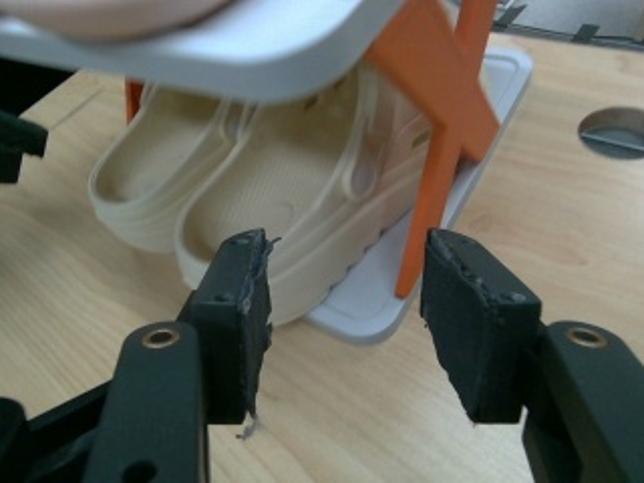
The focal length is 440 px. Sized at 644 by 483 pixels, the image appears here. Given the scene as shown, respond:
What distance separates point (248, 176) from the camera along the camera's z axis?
0.261 meters

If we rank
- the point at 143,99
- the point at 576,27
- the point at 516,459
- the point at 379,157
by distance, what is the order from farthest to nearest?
1. the point at 576,27
2. the point at 143,99
3. the point at 379,157
4. the point at 516,459

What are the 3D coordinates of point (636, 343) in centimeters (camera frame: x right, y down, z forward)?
(15.0, 4.9, 21.1)

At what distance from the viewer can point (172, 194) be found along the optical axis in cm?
26.4

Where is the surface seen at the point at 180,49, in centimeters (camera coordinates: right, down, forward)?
(-3.9, -5.2, 11.8)

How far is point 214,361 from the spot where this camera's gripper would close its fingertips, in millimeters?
48

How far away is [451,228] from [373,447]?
0.445 feet

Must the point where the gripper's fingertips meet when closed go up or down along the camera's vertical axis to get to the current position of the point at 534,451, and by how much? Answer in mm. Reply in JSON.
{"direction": "down", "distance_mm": 26}

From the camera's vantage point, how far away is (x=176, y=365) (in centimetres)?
6.3

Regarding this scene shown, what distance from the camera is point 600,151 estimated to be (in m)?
0.283

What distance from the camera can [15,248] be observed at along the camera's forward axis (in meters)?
0.356

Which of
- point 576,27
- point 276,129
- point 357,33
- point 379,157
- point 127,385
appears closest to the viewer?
point 127,385

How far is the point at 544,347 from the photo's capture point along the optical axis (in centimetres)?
7.0

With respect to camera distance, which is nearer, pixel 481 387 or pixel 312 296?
pixel 481 387

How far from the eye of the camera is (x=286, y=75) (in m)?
0.106

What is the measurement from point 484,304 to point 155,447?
0.053m

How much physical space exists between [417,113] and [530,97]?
135 mm

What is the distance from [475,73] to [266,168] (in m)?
0.126

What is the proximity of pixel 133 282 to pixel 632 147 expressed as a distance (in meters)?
0.347

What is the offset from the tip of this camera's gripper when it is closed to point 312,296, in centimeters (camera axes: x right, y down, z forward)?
(-1.1, 2.4, 12.5)

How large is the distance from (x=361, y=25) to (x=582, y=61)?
0.302 metres

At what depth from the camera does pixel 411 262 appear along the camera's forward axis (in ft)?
0.749

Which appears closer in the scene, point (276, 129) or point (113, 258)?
point (276, 129)

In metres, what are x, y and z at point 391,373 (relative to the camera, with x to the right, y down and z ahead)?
(0.036, 0.068, 0.228)

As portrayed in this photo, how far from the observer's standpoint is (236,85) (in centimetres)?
11.3

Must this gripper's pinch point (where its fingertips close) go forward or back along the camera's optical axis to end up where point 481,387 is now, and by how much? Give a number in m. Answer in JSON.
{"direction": "back", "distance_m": 0.037}

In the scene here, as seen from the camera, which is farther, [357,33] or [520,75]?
[520,75]
